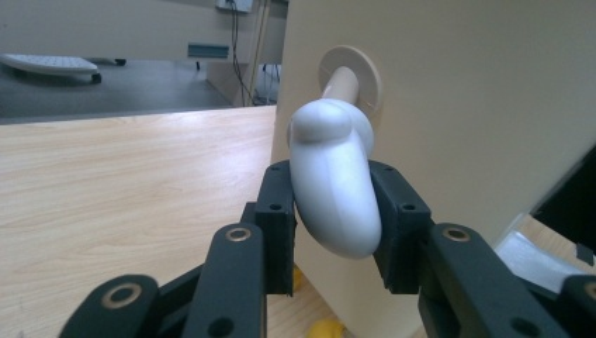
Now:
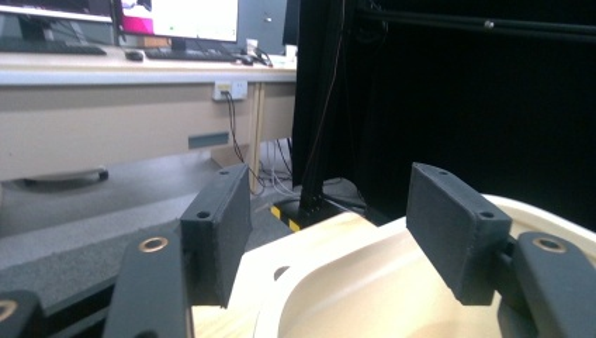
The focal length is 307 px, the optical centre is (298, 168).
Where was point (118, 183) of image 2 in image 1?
[112, 88]
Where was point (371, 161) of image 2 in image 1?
hidden
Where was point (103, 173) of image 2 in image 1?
[96, 76]
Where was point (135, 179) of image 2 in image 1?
[129, 87]
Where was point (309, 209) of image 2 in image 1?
hidden
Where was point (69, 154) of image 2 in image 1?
[66, 38]
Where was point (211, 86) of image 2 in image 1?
out of view
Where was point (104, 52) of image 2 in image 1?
out of view
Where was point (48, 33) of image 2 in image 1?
out of view
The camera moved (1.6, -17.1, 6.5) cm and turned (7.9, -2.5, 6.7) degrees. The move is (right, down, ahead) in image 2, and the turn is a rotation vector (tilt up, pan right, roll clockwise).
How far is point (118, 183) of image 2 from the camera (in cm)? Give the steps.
Same point in image 1: (112, 88)
Lens distortion: small
Corrected for the turn = (112, 88) rotated by (-7.9, 2.5, -6.7) degrees = (128, 153)
Shift in y = 153 − 183 = -30 px
Pixels from centre = 153 − 168 = -15 px
Depth = (focal length × move down − pixels from centre × move ahead) / shift = (307 × (-17.1) − (-15) × 6.5) / (-30) = (-5249.7 − (-97.5)) / (-30) = -5152.2 / (-30) = 171.7 cm
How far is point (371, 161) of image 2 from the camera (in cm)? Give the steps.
Same point in image 1: hidden, so can't triangulate
Depth by eye ≈ 148.6 cm
